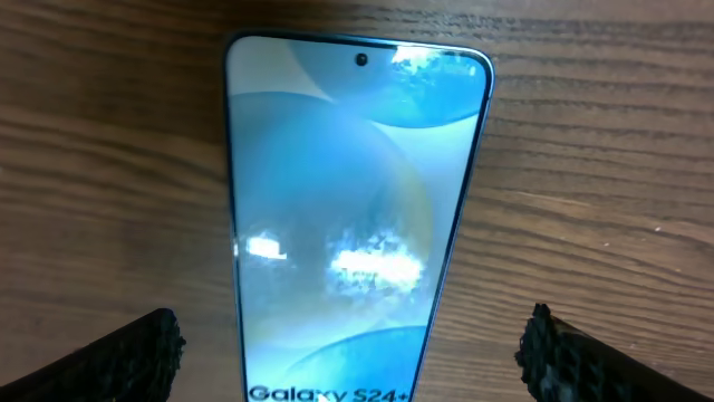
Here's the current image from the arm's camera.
Relative to the claw's center line in the wrist camera, how far up or down is the phone @ [355, 111]?
a) up 5.0 cm
b) down 5.0 cm
a)
How much more must the gripper move forward for its fingers to be level with the phone @ [355, 111]?
a) 3.4 cm
b) 1.5 cm
a)
